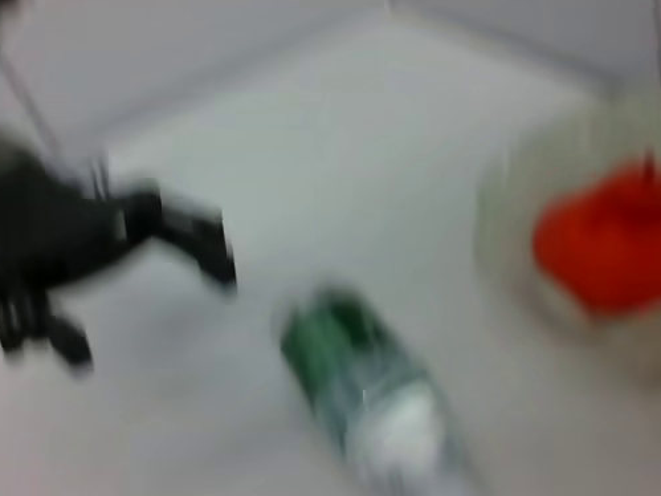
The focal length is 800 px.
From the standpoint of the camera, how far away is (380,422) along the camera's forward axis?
369mm

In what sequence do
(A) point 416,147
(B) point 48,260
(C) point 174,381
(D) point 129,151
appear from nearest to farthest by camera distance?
(B) point 48,260 < (C) point 174,381 < (A) point 416,147 < (D) point 129,151

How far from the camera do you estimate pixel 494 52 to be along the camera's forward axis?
0.759 metres

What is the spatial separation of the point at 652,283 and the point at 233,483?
0.246 metres

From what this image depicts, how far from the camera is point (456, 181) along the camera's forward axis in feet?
2.010

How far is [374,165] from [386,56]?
0.705 ft

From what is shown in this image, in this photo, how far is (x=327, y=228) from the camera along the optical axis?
2.012 ft

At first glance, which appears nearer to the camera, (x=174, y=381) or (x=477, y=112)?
(x=174, y=381)

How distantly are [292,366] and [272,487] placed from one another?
0.065 m

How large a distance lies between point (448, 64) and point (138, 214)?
46.0cm

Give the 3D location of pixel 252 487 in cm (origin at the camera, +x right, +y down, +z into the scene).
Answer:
(-4.2, 13.0, 43.6)

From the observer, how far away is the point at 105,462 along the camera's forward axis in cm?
48.5

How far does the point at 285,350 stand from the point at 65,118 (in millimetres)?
479

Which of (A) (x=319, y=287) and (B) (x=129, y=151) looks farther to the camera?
(B) (x=129, y=151)

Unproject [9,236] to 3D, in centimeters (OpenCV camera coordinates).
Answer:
(-15.6, -0.5, 38.9)

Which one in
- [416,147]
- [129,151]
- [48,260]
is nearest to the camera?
[48,260]

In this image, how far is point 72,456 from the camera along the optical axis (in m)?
0.498

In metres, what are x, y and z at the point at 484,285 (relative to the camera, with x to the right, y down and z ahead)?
(0.097, 0.024, 0.509)

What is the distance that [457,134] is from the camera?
2.188 ft

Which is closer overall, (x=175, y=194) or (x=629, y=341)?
(x=629, y=341)

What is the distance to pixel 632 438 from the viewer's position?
1.286 ft

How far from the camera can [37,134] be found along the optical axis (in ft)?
2.650

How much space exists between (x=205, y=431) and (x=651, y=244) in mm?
271
